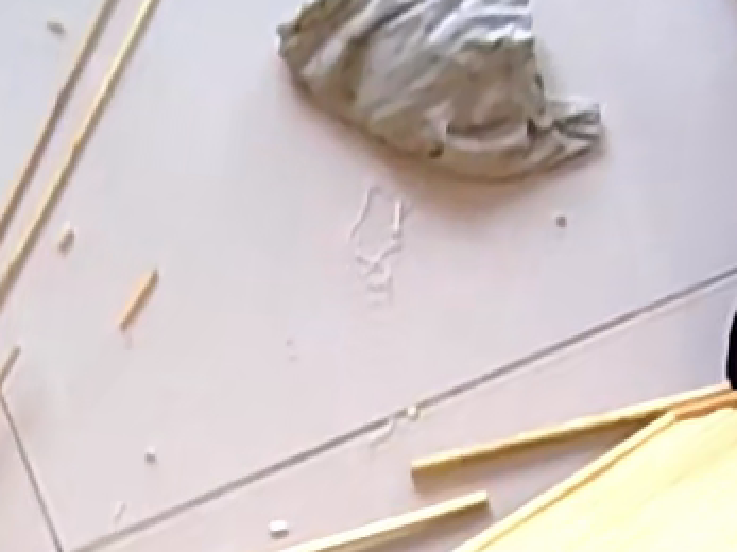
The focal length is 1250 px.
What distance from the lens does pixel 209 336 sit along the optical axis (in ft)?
2.397

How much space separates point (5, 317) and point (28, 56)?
17.3 centimetres

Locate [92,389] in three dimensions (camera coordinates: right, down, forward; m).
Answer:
(-0.160, 0.066, 0.712)

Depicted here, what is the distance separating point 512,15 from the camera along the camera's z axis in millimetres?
755

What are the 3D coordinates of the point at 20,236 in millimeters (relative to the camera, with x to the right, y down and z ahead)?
(-211, -24, 746)

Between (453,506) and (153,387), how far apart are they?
185 millimetres

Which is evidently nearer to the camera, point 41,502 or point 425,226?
point 41,502

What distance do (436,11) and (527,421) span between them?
9.63 inches

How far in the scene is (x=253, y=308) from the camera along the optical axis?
0.738 metres

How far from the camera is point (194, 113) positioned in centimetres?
77.5

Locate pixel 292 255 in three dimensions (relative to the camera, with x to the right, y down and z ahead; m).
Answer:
(-0.046, -0.012, 0.750)

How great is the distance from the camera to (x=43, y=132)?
0.768 metres

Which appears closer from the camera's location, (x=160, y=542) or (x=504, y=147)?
(x=160, y=542)

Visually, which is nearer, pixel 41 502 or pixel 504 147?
pixel 41 502

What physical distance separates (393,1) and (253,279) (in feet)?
0.596

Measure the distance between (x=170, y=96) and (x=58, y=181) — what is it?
8.8 centimetres

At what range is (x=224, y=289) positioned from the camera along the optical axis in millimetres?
740

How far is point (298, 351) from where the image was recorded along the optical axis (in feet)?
2.396

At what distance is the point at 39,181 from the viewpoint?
0.759 metres

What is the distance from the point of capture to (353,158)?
2.512 feet

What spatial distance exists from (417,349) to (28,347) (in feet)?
0.746
